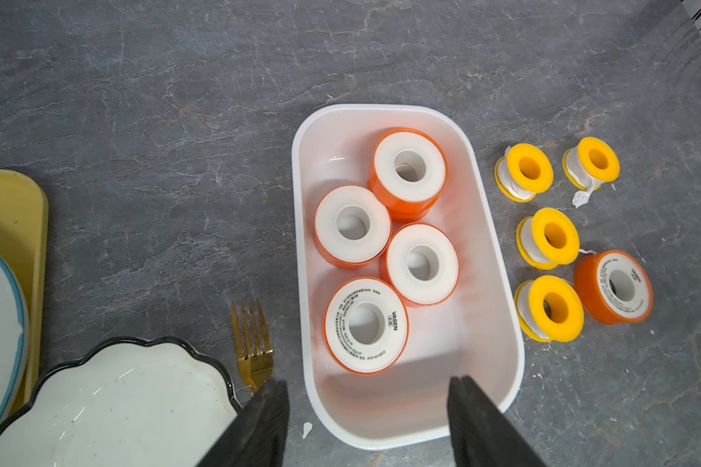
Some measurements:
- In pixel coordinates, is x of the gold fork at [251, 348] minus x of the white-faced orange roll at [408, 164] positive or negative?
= negative
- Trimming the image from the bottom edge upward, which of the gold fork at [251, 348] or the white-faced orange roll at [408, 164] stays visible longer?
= the white-faced orange roll
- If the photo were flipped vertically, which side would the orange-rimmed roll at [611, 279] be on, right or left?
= right
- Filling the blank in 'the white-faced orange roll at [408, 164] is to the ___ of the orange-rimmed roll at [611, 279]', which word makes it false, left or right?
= right
